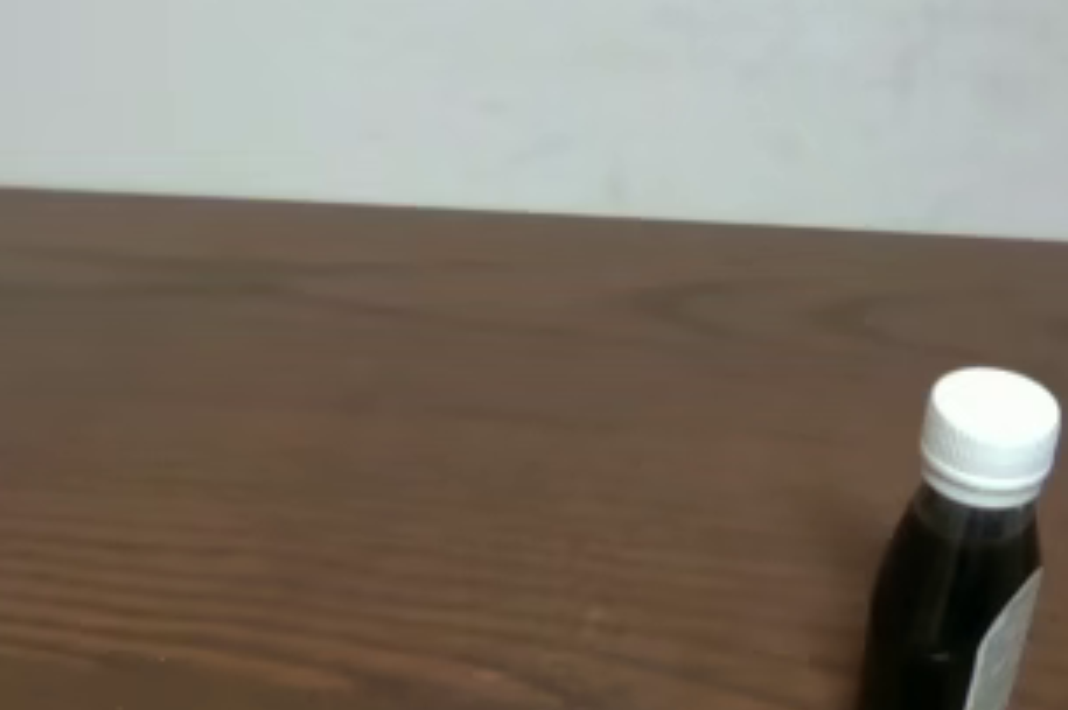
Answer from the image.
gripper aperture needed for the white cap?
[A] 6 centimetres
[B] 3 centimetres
B
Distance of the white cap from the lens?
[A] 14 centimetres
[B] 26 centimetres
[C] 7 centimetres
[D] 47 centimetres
B
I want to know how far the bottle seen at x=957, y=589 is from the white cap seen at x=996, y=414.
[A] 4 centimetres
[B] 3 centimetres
A
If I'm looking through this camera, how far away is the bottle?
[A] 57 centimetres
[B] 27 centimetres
B
